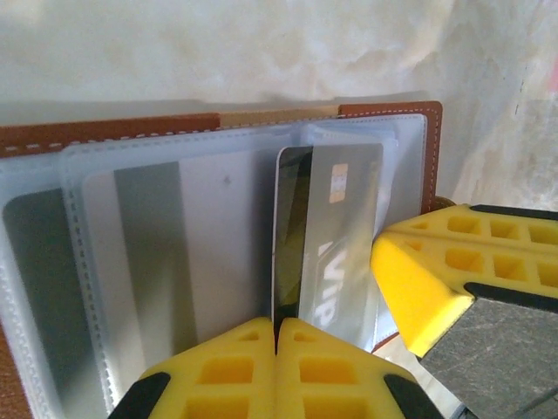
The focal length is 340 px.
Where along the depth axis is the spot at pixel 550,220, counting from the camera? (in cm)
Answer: 11.6
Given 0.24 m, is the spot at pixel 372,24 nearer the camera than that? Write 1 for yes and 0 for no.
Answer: 1
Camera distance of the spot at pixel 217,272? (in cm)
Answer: 8.2
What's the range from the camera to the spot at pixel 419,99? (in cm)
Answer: 13.9
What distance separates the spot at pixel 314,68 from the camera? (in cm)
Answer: 10.0
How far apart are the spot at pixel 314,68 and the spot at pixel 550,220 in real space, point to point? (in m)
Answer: 0.095
